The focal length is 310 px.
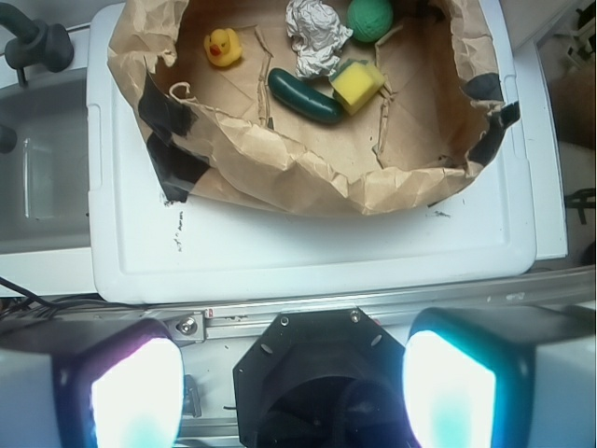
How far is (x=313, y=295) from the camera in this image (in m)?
0.28

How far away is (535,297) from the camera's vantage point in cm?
26.9

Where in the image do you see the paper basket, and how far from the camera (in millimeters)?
(281, 169), 182 millimeters

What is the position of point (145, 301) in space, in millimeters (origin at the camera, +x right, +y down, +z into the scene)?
(-127, 68, 281)

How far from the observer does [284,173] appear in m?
0.18

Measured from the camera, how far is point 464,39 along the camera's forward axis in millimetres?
182

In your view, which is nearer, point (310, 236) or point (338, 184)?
point (338, 184)

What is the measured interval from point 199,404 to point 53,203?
291 mm

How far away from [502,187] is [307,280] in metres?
0.20

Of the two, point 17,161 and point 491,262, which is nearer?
point 491,262

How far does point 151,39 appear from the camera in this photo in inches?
7.73

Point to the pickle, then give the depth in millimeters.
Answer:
[303,96], 265 millimeters

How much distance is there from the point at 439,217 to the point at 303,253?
0.416ft

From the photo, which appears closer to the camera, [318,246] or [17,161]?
[318,246]

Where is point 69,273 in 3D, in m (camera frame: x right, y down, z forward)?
(-0.217, 0.045, 0.300)

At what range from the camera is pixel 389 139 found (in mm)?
277

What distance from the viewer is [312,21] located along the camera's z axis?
24.8 centimetres

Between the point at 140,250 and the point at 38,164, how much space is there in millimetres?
213

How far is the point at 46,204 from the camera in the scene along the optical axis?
0.36 meters
